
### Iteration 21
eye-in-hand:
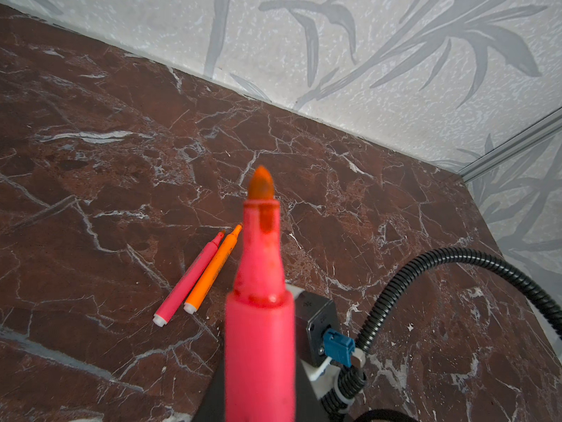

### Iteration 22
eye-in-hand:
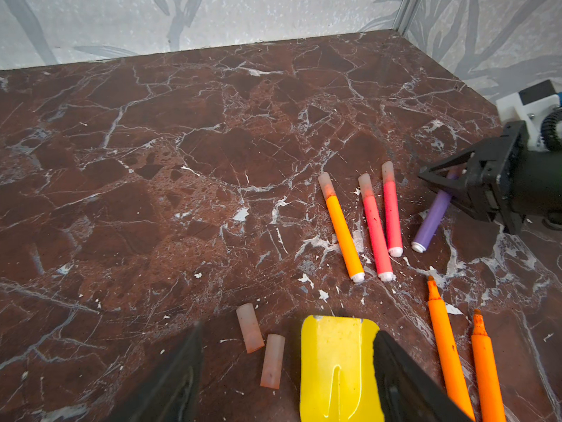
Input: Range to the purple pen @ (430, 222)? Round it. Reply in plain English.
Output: About 27 cm from the camera.
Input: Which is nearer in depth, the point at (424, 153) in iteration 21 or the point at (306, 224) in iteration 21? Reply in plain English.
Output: Going with the point at (306, 224) in iteration 21.
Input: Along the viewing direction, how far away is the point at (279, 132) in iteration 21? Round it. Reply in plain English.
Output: Maybe 46 cm.
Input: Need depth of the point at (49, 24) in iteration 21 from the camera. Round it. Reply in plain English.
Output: Approximately 33 cm.
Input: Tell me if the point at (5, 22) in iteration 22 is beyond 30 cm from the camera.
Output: Yep
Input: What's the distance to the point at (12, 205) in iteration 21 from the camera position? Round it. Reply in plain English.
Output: 22 cm from the camera.
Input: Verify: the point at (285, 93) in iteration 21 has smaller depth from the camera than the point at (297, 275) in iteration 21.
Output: Nope
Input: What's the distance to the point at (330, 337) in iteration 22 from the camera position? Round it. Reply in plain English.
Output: 20 cm or so.
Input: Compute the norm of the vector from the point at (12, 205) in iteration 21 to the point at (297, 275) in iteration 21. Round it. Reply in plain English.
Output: About 33 cm.
